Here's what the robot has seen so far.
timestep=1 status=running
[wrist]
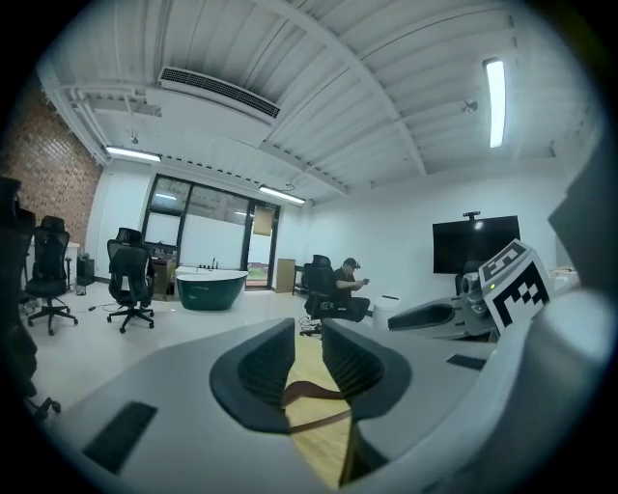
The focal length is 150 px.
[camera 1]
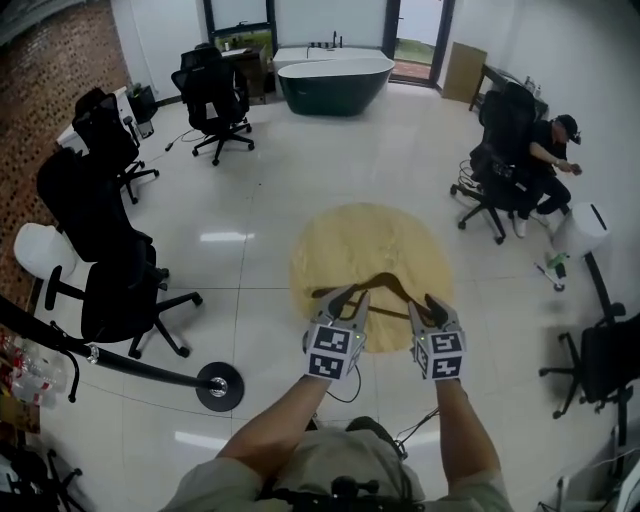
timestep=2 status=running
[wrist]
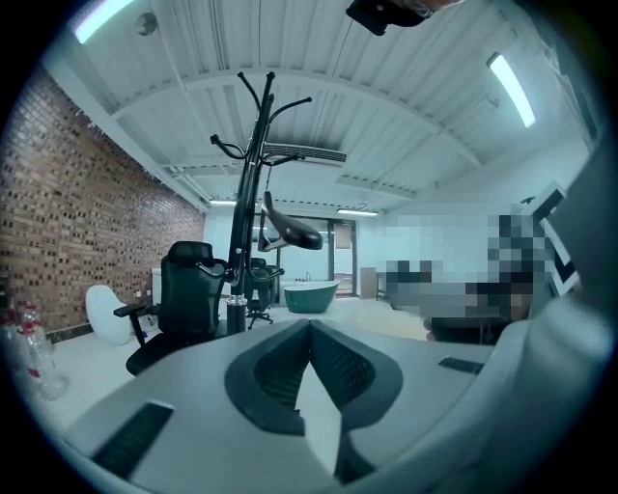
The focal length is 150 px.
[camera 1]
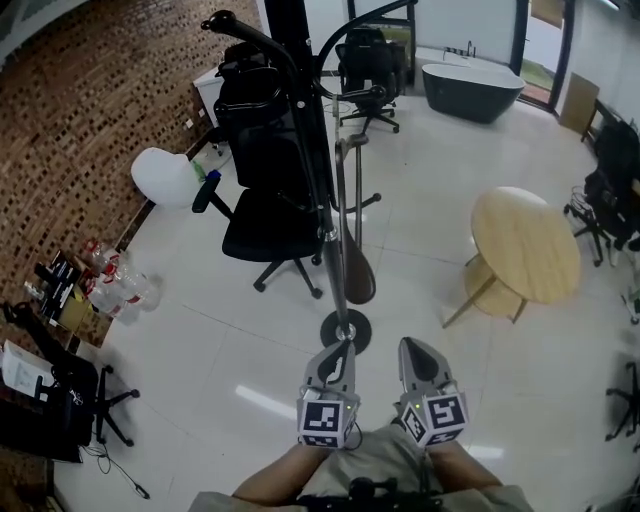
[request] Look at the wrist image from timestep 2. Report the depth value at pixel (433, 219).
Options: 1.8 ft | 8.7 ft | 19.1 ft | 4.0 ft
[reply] 19.1 ft
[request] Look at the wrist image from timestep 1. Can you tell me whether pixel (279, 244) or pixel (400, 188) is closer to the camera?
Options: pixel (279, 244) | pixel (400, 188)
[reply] pixel (400, 188)
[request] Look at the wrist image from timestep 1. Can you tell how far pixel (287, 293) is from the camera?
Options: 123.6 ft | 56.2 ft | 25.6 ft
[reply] 25.6 ft
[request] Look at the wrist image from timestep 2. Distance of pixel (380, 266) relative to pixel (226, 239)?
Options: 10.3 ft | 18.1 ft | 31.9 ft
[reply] 31.9 ft
